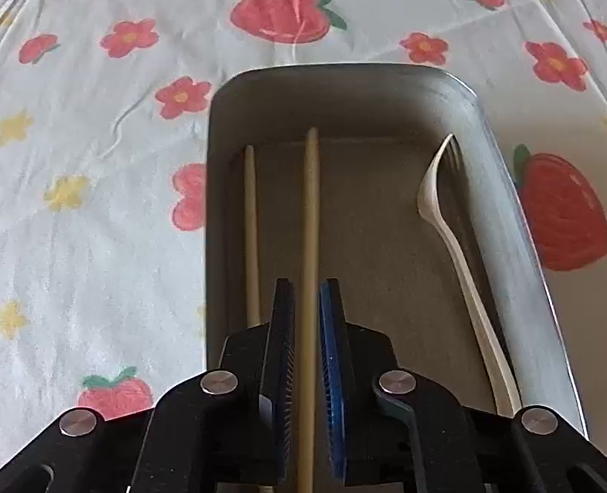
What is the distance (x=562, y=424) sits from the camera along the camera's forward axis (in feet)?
0.216

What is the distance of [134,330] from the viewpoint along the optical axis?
194 mm

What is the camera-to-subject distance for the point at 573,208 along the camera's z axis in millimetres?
230

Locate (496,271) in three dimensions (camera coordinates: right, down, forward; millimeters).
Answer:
(85, 13, 190)

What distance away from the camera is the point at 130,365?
0.187m

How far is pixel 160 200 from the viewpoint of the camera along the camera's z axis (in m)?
0.225

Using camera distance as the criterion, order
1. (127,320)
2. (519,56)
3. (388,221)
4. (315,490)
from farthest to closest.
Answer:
1. (519,56)
2. (388,221)
3. (127,320)
4. (315,490)

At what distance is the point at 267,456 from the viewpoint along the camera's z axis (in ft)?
0.236

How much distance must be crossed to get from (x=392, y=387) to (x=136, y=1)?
1.130 ft

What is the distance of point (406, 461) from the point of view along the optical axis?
70 millimetres

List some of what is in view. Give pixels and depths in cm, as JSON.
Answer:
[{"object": "white tablecloth", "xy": [85, 90], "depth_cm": 25.9}, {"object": "grey metal tray", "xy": [382, 244], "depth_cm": 21.5}]

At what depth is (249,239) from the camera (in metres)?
0.211

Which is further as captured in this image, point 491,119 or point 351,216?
point 491,119

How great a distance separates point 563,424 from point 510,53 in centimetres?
30.0

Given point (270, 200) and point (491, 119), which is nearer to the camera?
point (270, 200)

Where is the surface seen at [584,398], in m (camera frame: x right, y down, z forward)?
(0.133, 0.078, 0.182)

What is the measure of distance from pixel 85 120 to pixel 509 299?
0.250m

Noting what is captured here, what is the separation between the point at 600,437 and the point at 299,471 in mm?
142
